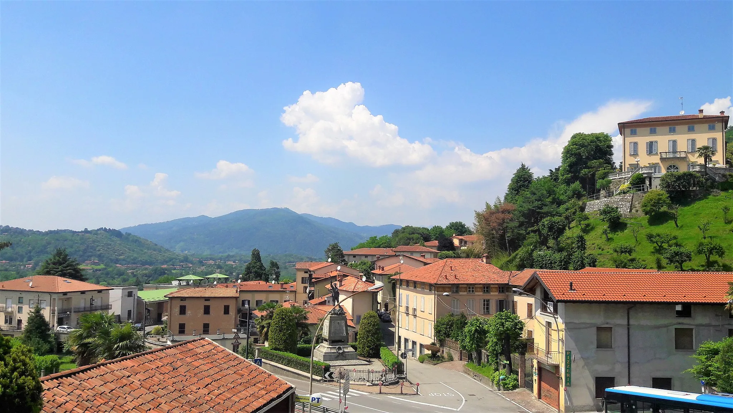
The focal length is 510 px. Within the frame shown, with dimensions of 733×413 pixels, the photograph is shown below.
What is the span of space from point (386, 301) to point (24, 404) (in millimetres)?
67486

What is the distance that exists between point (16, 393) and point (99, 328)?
18.1 meters

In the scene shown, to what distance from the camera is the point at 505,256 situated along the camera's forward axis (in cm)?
7588

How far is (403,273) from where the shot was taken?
2351 inches

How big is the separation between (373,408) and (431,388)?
714cm

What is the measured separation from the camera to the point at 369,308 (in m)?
57.5

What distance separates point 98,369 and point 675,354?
28.7 meters

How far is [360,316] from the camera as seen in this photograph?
56.2 meters

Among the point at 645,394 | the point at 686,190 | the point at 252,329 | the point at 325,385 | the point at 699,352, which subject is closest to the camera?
the point at 645,394

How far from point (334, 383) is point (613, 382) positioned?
60.5 feet

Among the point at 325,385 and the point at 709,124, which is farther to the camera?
the point at 709,124

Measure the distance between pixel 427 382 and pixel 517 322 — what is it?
8.21m

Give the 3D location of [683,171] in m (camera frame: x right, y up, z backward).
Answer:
(43.18, 4.80, -68.81)

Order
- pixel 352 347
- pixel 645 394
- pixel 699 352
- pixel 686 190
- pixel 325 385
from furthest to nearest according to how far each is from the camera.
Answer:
pixel 686 190 → pixel 352 347 → pixel 325 385 → pixel 699 352 → pixel 645 394

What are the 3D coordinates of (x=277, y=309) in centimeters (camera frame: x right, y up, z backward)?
(-785, -904, -4438)

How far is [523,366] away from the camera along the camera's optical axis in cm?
3331

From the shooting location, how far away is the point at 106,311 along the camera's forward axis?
7031 centimetres

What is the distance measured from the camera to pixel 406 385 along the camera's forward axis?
35781 millimetres

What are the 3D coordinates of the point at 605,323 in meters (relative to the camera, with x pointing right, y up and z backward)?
(13.19, -6.43, -27.89)

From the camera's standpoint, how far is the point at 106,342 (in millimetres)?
23938

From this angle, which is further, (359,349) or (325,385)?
(359,349)

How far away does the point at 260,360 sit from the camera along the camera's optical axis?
33.7 metres

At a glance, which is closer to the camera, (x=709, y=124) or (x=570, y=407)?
(x=570, y=407)
